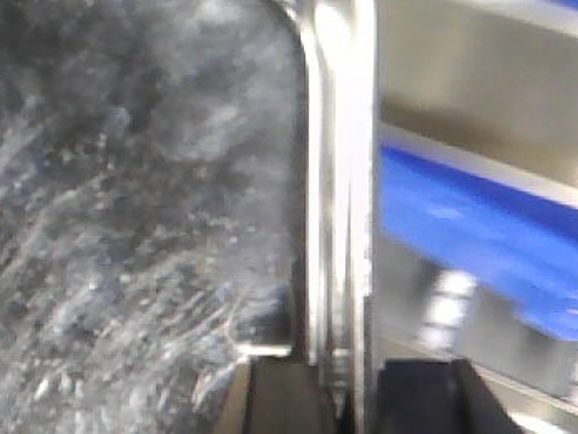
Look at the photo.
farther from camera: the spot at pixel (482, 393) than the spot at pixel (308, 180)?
no
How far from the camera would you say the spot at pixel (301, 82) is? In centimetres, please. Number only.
14.3
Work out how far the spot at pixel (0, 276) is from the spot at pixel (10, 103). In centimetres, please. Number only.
2.9
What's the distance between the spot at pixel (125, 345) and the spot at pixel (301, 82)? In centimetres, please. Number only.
5.3
